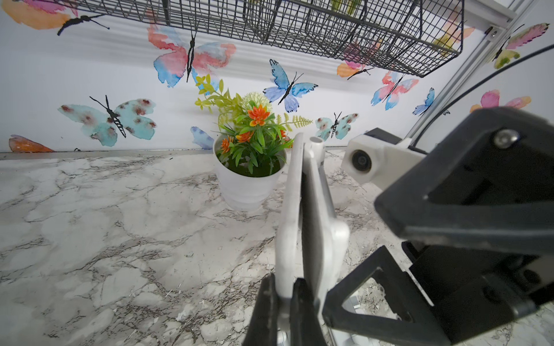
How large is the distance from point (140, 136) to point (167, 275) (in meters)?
0.295

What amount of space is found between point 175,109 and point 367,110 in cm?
53.5

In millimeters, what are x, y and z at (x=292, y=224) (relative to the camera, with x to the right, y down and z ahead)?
(5, 19, 81)

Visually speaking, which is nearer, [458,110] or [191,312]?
[191,312]

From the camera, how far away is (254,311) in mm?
71

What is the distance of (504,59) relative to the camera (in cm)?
53.0

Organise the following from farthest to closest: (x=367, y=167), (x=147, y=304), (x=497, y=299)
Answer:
1. (x=147, y=304)
2. (x=367, y=167)
3. (x=497, y=299)

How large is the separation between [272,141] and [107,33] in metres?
0.301

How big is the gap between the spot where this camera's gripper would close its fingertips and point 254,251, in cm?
26.4

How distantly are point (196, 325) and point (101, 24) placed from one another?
17.10 inches

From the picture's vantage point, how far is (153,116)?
40.9 cm

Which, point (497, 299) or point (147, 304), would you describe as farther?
point (147, 304)

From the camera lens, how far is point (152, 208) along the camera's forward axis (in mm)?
349

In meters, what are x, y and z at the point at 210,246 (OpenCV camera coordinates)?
(-0.118, 0.111, 0.331)

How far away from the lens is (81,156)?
38.7 centimetres

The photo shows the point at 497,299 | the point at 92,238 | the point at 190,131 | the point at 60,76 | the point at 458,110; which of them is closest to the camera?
the point at 497,299

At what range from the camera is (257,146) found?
0.956 feet

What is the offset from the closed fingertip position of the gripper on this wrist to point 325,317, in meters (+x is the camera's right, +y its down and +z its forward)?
(0.029, 0.033, 0.028)

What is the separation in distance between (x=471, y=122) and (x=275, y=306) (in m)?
0.097

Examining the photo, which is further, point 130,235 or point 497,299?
point 130,235

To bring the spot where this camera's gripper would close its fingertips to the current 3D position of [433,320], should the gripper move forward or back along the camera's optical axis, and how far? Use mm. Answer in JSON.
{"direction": "forward", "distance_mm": 19}

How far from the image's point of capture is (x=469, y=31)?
1.693 feet

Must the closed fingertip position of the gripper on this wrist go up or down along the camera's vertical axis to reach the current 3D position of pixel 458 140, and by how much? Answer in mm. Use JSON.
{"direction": "up", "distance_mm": 62}

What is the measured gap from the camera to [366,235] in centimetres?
43.2

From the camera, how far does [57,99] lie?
33.5cm

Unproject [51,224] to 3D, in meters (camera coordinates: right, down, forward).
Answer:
(-0.346, 0.067, 0.294)

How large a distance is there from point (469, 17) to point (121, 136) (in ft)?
2.795
